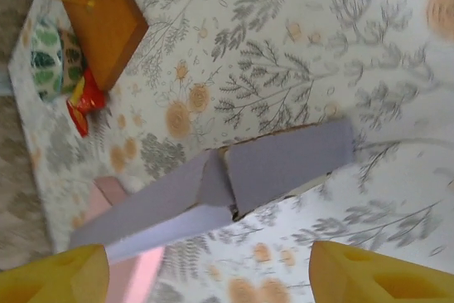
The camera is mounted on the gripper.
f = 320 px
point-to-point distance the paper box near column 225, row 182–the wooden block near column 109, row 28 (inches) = 13.2
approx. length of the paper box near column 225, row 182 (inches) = 9.0
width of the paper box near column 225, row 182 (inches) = 1.3
